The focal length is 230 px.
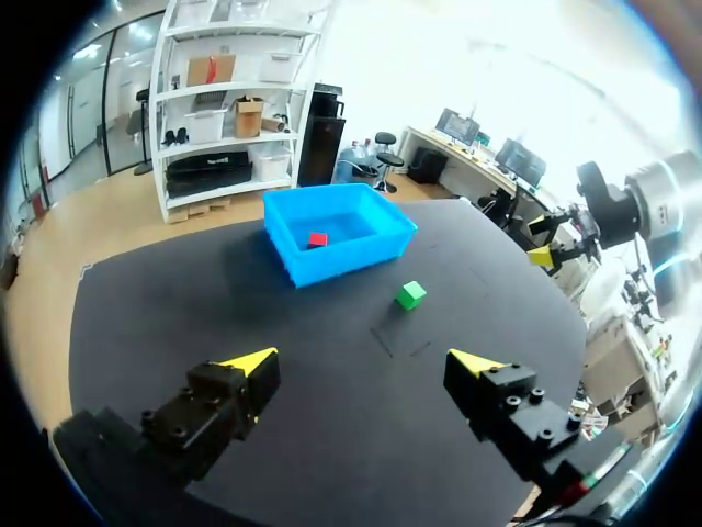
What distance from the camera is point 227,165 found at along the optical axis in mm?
1411

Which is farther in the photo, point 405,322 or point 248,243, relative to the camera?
point 248,243

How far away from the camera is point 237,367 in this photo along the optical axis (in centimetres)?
7.8

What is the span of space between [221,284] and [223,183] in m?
1.565

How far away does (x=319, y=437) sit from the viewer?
19.2cm

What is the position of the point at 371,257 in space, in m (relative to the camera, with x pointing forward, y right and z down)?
(0.381, 0.016, -0.018)

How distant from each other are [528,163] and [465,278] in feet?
7.958

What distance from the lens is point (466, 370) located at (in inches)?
3.13

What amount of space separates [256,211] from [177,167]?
0.758m

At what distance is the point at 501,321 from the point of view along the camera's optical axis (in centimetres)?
38.7

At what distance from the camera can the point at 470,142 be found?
223.6cm

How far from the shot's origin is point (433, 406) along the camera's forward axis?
0.245 m

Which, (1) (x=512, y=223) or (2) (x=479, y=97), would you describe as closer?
(1) (x=512, y=223)

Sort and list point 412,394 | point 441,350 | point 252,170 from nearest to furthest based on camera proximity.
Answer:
point 412,394, point 441,350, point 252,170

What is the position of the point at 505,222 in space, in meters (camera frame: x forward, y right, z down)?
(1.513, 1.111, -0.357)

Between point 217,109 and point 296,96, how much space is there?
2.480 ft

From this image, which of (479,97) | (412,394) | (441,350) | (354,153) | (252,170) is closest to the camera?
(412,394)

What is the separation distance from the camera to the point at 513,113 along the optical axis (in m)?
1.983

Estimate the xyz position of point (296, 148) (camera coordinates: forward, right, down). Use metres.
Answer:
(1.598, -0.510, -0.944)

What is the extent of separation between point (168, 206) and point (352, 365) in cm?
175.8

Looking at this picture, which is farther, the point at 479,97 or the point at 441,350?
the point at 479,97

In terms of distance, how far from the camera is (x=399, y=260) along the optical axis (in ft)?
1.415

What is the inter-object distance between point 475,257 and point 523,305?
0.568 ft
